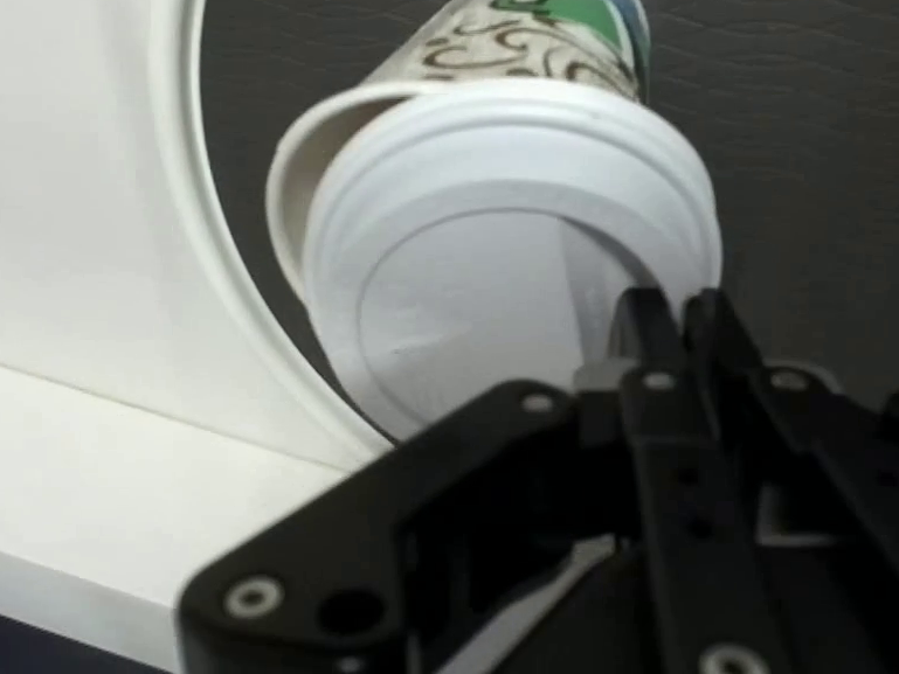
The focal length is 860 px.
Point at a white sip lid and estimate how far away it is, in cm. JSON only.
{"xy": [512, 202], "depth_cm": 15.3}
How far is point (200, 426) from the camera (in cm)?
50.5
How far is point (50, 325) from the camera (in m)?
0.48
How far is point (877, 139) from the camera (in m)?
0.27
